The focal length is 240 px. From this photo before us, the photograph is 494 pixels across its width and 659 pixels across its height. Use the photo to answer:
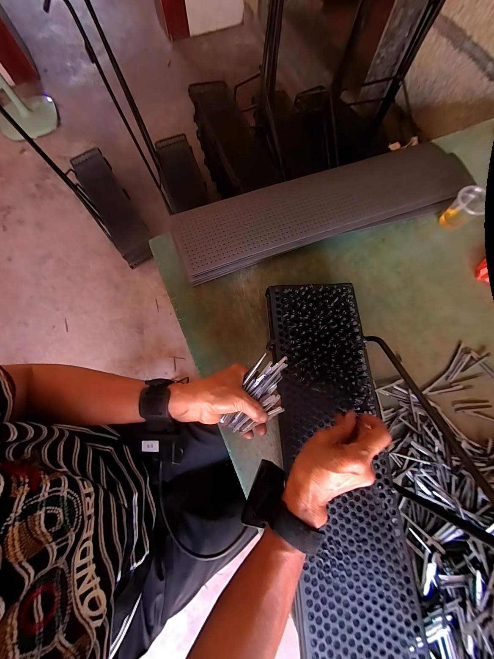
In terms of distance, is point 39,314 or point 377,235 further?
point 39,314

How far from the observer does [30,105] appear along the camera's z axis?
4.032 feet

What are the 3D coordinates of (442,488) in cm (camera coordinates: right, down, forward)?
(29.1, 23.6, 35.3)

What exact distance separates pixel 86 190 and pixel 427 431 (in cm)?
147.2

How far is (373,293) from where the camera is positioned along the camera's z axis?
469mm

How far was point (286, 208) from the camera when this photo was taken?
464mm

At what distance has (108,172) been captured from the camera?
108.2cm

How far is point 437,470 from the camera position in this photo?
0.361 metres

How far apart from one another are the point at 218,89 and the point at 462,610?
4.737 ft

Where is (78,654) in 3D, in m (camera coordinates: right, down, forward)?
(-0.122, 0.235, 0.171)

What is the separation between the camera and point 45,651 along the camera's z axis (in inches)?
6.54

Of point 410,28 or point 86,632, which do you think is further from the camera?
point 410,28

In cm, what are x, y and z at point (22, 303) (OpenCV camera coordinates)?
(-95.0, -11.0, 100.3)

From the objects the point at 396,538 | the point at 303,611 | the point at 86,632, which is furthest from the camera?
the point at 396,538

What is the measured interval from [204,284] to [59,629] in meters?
0.424

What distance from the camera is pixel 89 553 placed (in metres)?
0.228

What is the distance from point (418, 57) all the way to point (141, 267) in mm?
1327

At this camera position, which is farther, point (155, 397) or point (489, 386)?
point (489, 386)

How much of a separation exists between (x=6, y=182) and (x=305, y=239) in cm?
155.2

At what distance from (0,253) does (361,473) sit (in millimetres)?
1559

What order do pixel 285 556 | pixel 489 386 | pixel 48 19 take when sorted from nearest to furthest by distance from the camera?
pixel 285 556 < pixel 489 386 < pixel 48 19

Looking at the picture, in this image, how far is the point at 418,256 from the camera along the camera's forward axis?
0.493 m

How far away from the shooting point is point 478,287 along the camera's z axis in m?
0.471
